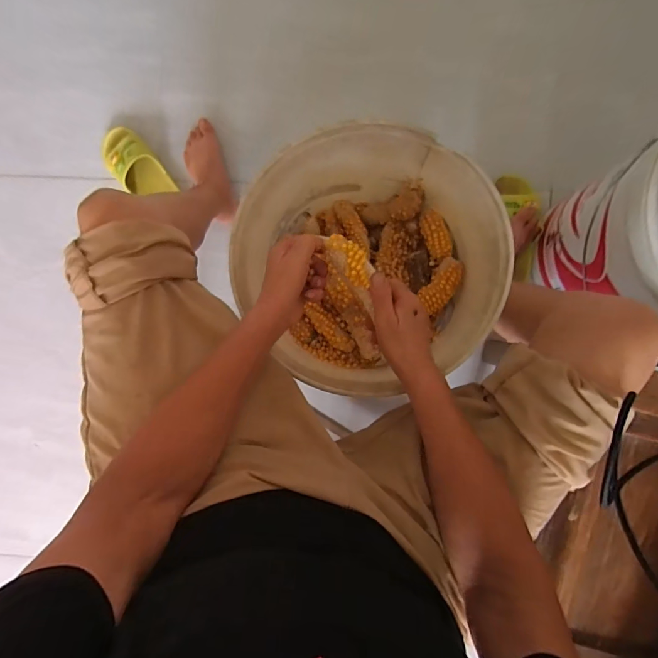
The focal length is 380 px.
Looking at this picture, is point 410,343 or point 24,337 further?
point 24,337

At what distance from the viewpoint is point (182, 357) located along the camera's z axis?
379 millimetres

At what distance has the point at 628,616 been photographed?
0.431 metres

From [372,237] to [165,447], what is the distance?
466 millimetres

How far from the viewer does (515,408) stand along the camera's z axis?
1.202ft

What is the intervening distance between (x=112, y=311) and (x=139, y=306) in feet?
0.084

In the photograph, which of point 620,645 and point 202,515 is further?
point 620,645

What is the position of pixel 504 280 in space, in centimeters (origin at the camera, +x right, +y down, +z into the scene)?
(19.5, -5.3, 42.7)

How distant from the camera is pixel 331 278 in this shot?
21.28 inches

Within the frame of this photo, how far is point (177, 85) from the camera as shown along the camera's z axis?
0.773m

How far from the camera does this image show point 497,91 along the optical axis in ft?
2.440

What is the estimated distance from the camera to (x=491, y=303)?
0.441m

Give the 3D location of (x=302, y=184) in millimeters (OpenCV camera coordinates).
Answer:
(-36, -197, 525)

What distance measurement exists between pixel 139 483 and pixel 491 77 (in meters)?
0.863

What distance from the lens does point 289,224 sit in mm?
613

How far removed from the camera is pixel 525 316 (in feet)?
1.521

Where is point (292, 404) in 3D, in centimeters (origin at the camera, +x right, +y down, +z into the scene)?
(-3.8, 8.0, 40.8)

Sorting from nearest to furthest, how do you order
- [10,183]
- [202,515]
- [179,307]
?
[202,515] → [179,307] → [10,183]

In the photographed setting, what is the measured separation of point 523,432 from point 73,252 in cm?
46.9

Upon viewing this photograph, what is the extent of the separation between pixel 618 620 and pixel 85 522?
0.555 metres

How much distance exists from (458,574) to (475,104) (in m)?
0.785

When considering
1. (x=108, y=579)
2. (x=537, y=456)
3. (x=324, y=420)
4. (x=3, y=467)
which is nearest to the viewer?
(x=108, y=579)

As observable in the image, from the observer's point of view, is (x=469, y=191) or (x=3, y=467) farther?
(x=3, y=467)
